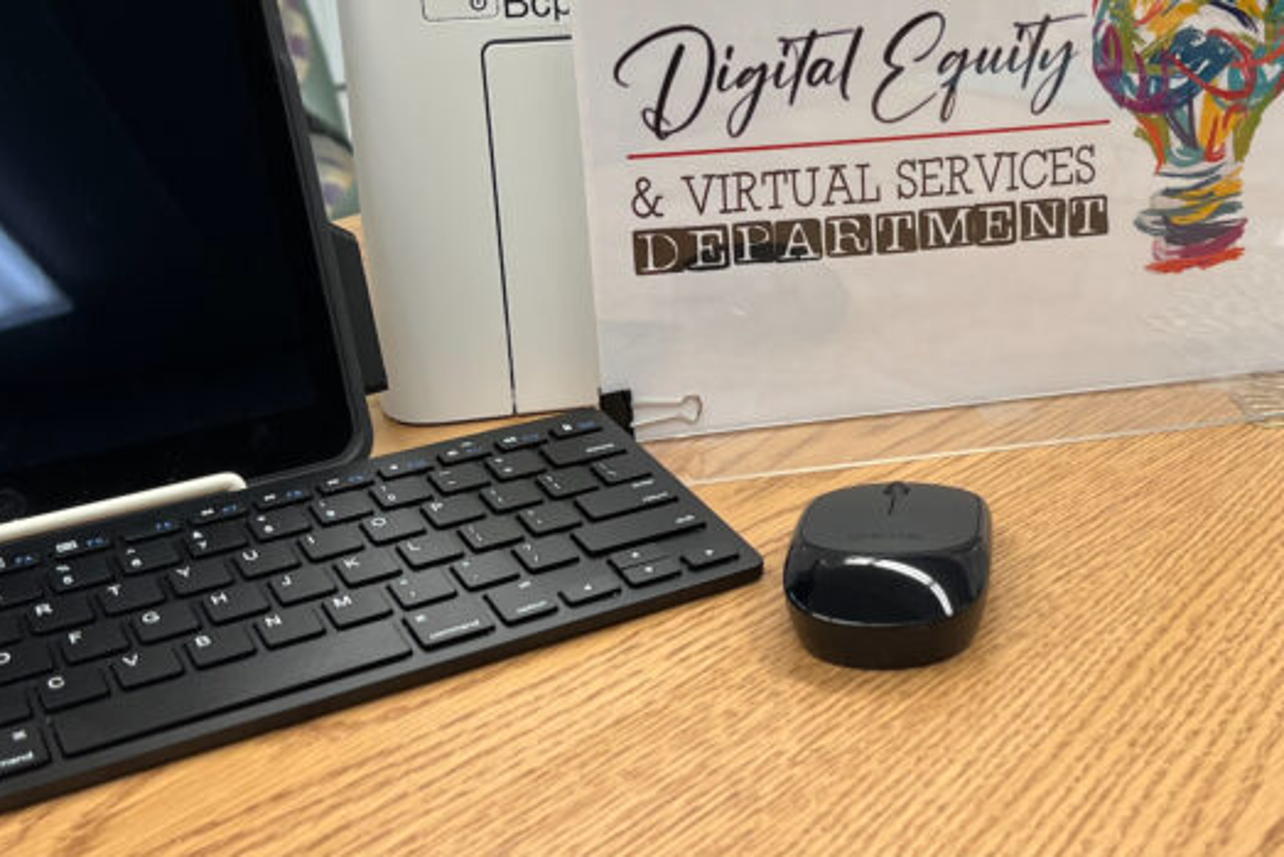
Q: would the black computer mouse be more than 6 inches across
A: No
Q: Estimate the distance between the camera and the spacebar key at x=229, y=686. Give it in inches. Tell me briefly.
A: 26.2 inches from the camera.
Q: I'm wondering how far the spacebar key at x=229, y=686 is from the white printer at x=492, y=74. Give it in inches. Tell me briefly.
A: About 9.4 inches apart.
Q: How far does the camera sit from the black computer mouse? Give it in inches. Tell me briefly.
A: Roughly 27.1 inches from the viewpoint.
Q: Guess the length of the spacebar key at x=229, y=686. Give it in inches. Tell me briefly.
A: Best guess, 4.1 inches.
